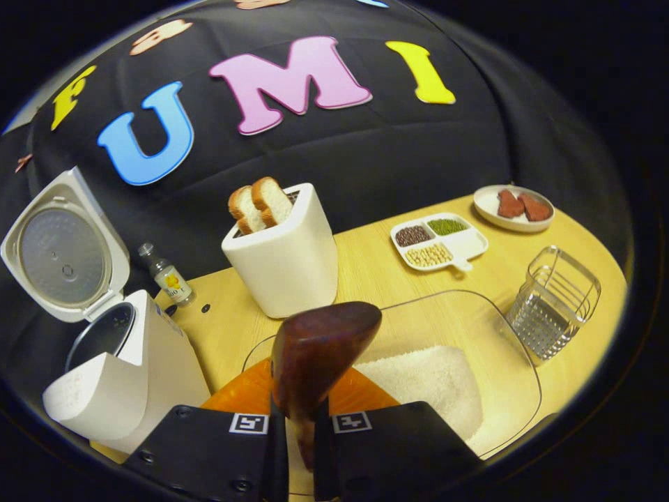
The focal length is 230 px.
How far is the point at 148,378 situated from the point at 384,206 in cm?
65.3

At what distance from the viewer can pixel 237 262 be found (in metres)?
0.278

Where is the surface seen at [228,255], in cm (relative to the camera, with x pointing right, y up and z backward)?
(-13.9, -0.6, -27.3)

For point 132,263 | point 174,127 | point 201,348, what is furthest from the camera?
point 132,263

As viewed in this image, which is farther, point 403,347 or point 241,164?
point 241,164

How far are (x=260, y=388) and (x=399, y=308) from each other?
24.5 cm

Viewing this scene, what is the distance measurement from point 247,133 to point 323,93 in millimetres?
226

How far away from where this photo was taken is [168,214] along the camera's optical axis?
49.7 cm

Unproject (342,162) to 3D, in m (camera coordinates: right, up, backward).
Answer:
(0.028, 0.257, -0.539)

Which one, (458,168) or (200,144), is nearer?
(200,144)

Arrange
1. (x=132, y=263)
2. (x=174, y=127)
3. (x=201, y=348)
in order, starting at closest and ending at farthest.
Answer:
(x=201, y=348)
(x=174, y=127)
(x=132, y=263)

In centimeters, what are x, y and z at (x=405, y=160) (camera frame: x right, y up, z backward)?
(20.9, 28.5, -55.9)

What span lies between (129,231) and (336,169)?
647mm

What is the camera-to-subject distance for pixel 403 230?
0.449 meters

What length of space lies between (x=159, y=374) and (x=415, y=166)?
28.72 inches

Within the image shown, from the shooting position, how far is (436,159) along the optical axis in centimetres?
56.9

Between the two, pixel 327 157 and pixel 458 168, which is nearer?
pixel 327 157

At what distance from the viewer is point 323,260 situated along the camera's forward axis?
0.303m

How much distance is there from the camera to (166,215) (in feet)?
1.623

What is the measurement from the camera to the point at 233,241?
0.885ft

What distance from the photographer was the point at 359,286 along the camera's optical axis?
0.360 metres

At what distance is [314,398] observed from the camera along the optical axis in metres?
0.071

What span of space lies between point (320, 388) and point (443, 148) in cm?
72.1
